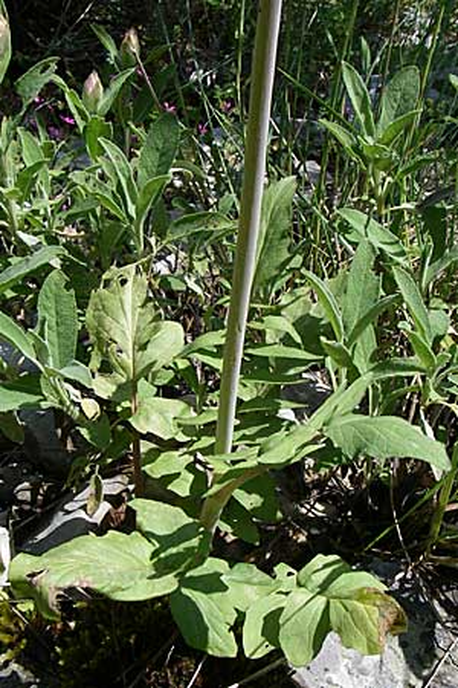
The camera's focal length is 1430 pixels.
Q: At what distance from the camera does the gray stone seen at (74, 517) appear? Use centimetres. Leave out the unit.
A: 123.7
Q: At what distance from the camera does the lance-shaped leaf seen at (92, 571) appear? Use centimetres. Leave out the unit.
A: 101.1
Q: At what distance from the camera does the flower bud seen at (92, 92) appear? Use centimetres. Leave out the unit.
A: 127.0
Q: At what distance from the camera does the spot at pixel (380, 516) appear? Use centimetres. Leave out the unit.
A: 125.8
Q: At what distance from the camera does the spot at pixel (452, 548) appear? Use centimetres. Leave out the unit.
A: 122.0
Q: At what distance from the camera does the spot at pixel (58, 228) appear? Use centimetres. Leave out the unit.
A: 130.8
